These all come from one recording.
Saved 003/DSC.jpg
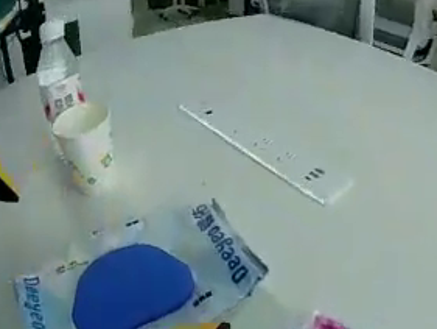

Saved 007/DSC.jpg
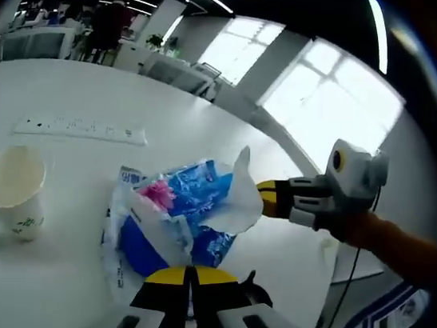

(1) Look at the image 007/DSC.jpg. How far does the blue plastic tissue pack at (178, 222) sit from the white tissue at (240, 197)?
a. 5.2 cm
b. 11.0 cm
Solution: a
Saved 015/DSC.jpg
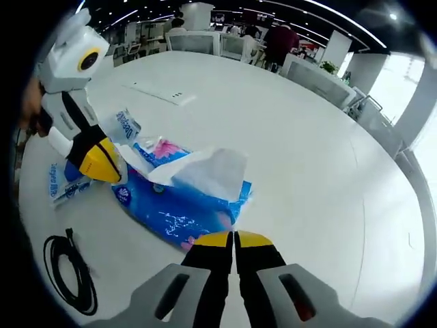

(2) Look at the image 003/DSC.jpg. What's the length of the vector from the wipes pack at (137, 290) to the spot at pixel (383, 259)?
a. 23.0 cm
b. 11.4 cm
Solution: a
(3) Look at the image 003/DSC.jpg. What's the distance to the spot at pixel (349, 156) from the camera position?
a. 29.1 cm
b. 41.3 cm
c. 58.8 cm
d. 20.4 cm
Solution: b
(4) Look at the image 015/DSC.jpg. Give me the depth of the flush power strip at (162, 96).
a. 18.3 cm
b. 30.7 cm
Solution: b
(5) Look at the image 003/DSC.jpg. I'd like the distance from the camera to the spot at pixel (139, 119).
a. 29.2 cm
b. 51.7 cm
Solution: b
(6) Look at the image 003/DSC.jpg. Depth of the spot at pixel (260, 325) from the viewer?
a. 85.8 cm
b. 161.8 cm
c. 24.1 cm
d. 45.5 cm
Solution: c
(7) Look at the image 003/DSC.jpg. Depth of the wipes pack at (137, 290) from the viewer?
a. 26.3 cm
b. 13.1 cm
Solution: a
